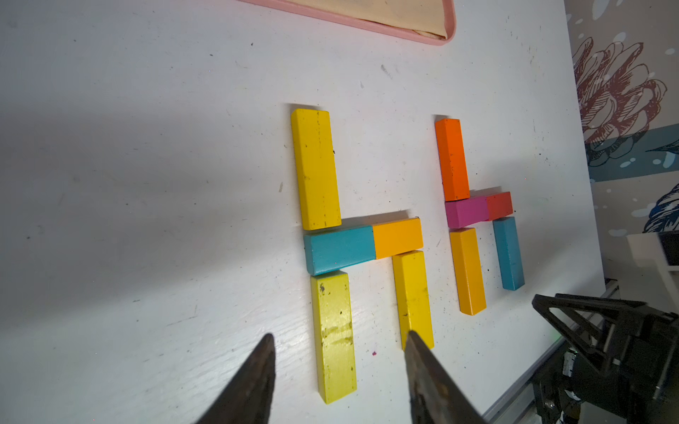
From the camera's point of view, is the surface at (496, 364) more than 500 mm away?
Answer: Nope.
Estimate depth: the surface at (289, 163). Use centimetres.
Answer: Approximately 19.4 cm.
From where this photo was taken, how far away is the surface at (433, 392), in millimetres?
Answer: 67 mm or so.
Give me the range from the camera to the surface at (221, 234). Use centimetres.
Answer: Roughly 16.7 cm.
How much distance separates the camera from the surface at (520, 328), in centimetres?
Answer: Roughly 34.2 cm.
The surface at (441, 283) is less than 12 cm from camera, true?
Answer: Nope.
